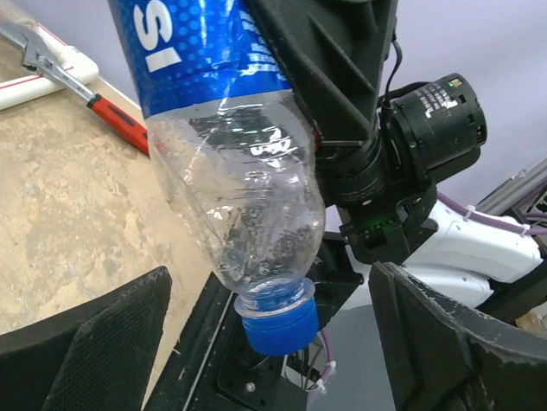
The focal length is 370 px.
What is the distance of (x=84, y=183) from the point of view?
0.434 m

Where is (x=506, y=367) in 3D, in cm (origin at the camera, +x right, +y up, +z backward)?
(3.9, -2.7, -6.0)

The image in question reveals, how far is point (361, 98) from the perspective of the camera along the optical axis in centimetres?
16.1

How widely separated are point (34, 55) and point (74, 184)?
168 millimetres

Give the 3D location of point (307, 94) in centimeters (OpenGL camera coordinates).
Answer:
(1.3, 4.3, -14.3)

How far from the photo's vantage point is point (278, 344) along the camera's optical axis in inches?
5.61

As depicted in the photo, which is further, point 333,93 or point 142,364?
point 333,93

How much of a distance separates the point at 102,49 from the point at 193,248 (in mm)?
385

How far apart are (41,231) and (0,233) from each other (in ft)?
0.105

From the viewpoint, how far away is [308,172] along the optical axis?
136 mm

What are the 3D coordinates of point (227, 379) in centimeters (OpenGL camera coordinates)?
(-4.5, -17.1, -36.8)

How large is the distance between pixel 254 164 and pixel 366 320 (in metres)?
0.537

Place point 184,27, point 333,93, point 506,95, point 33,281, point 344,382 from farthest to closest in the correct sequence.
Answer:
point 506,95
point 344,382
point 33,281
point 333,93
point 184,27

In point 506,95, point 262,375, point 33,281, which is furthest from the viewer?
point 506,95

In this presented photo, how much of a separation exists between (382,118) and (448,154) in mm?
49

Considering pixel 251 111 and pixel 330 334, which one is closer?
pixel 251 111

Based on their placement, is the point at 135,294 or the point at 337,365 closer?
the point at 135,294

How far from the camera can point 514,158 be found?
1.861ft

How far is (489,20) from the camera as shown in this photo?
479 mm

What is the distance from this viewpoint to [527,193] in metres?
0.568

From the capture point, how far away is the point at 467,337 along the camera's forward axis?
75 mm

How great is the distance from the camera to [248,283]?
0.137 meters

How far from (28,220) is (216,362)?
0.228m
